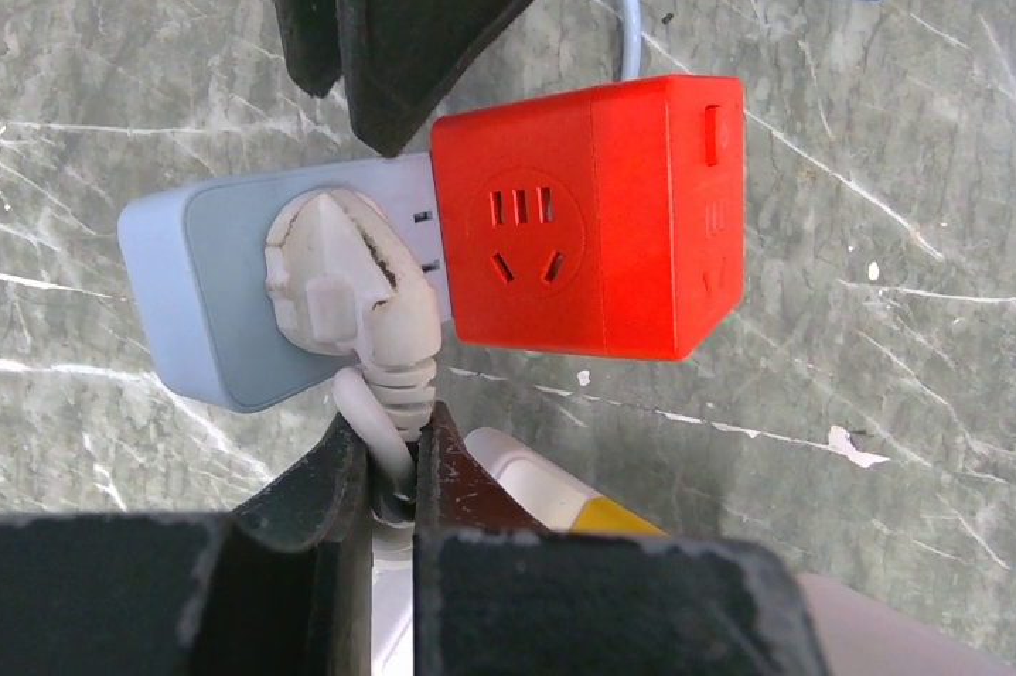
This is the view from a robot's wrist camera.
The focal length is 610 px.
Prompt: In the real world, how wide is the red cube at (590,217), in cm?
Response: Something like 7.0cm.

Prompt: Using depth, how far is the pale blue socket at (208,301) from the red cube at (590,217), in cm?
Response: Estimated: 7.7cm.

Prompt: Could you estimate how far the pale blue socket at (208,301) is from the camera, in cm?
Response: Depth: 11.0cm.

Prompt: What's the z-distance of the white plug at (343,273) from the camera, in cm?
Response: Estimated at 11.3cm.

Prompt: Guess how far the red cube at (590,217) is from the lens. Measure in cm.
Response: Maybe 12.6cm.

